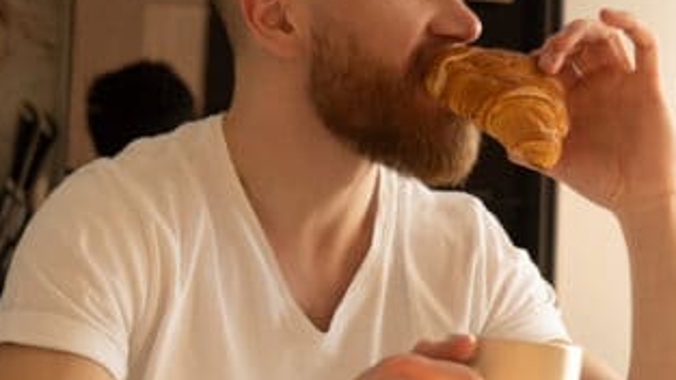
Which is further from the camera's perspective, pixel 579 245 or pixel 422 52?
pixel 579 245

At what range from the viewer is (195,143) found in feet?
6.02

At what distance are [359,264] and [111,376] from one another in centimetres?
35

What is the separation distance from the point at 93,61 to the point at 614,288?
90 cm

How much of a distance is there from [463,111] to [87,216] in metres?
0.33

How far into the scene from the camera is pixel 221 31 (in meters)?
3.08

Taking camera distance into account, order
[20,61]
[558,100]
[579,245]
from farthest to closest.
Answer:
[20,61] → [579,245] → [558,100]

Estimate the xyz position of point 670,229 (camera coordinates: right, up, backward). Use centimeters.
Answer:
(30, -4, -173)

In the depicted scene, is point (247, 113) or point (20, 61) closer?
point (247, 113)

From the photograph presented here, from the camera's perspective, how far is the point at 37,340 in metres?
1.49

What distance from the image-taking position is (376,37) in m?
1.80

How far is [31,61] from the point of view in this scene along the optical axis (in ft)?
12.1

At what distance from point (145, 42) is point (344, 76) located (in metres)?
1.27

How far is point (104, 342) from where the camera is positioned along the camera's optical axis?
153cm

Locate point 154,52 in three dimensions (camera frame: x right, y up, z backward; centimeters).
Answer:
(-29, 21, -305)

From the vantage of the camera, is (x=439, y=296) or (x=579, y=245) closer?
(x=439, y=296)

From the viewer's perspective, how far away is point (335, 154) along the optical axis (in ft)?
6.09

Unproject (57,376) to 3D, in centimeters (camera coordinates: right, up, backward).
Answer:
(-21, -14, -148)

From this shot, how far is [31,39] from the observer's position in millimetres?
3712

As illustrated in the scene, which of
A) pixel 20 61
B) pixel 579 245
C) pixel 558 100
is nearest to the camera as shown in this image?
pixel 558 100

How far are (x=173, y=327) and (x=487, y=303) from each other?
1.08 feet

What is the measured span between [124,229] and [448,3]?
0.38 m

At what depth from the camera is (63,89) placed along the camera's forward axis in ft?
10.1
